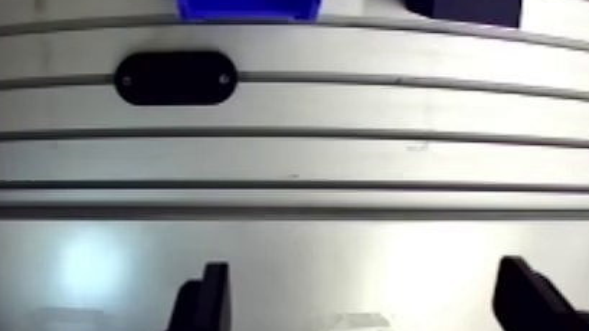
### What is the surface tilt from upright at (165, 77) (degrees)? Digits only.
67

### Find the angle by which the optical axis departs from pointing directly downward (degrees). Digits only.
19

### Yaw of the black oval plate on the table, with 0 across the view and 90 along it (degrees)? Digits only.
3

